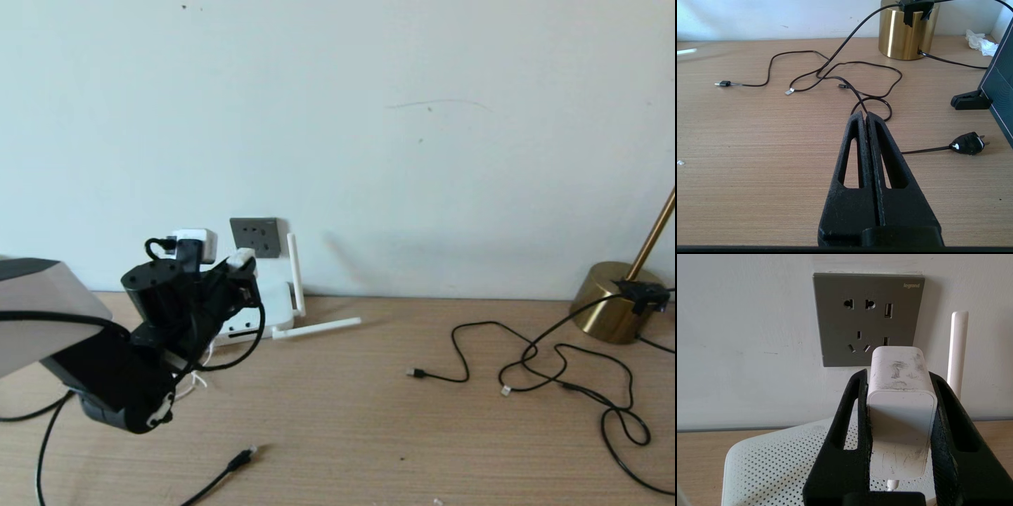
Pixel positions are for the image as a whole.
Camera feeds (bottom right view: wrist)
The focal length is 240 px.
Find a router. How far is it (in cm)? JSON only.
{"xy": [770, 470], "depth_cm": 24.8}
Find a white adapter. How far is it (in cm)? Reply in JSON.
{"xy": [901, 407], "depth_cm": 9.7}
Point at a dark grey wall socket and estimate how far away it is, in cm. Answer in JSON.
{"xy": [867, 317], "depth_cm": 20.9}
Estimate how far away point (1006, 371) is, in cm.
28.0
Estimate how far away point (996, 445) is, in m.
0.315
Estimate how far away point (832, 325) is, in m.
0.212
